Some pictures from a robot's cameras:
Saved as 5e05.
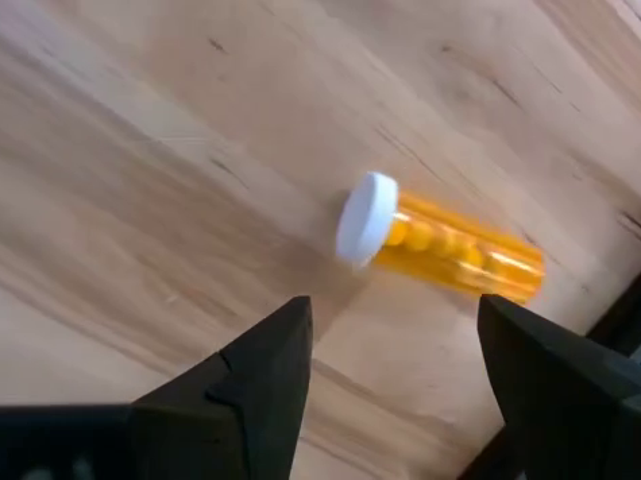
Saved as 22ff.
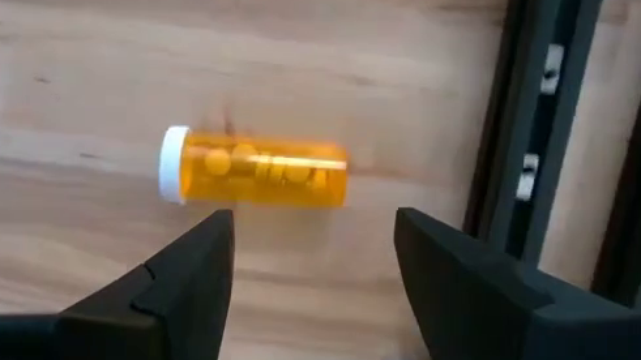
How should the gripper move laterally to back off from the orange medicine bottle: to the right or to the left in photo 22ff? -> right
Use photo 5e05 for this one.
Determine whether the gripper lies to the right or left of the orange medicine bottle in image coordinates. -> left
